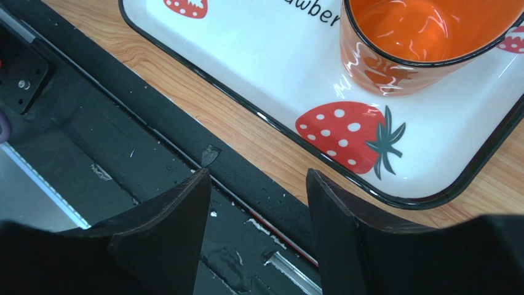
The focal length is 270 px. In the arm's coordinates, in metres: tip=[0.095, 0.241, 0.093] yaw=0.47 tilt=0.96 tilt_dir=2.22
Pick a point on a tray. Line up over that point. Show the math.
Tray: at (257, 45)
Going straight down, the gripper lands at: (282, 171)
Error right in the picture ≈ -0.022 m
Error up in the picture ≈ 0.114 m
Picture right, in the arm's axes = (cos(yaw), sin(yaw)) = (cos(0.47), sin(0.47)) = (0.892, 0.453)
Picture up, in the arm's axes = (-sin(yaw), cos(yaw)) = (-0.453, 0.892)
Move = error right · picture right + error up · picture up = -0.022 · (0.892, 0.453) + 0.114 · (-0.453, 0.892) = (-0.071, 0.092) m
Target = tip + move = (0.095, 0.241) + (-0.071, 0.092) = (0.024, 0.333) m
Distance to move = √((-0.071)² + 0.092²) = 0.116 m
Lined up to begin with (within 0.02 m)? 0.116 ≥ 0.02, so no
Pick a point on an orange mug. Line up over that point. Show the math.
Orange mug: at (412, 39)
Going straight down, the gripper lands at: (282, 171)
Error right in the picture ≈ 0.104 m
Error up in the picture ≈ 0.104 m
Picture right, in the arm's axes = (cos(yaw), sin(yaw)) = (cos(0.47), sin(0.47)) = (0.892, 0.453)
Picture up, in the arm's axes = (-sin(yaw), cos(yaw)) = (-0.453, 0.892)
Move = error right · picture right + error up · picture up = 0.104 · (0.892, 0.453) + 0.104 · (-0.453, 0.892) = (0.046, 0.140) m
Target = tip + move = (0.095, 0.241) + (0.046, 0.140) = (0.141, 0.381) m
Distance to move = √(0.046² + 0.140²) = 0.147 m
Lined up to begin with (within 0.02 m)? 0.147 ≥ 0.02, so no
